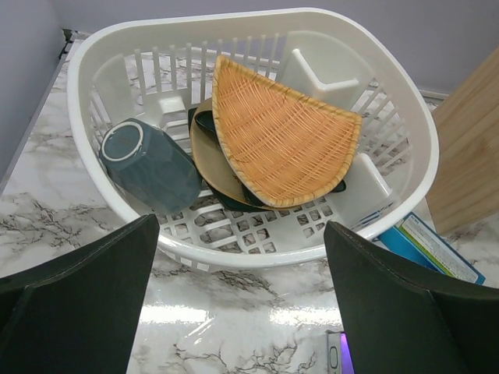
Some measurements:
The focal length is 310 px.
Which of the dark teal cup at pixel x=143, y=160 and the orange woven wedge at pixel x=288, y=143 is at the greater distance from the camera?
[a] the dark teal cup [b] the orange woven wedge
b
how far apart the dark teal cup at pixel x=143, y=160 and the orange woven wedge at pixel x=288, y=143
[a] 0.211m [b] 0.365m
a
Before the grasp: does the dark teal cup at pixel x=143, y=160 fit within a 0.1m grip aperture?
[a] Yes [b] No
a
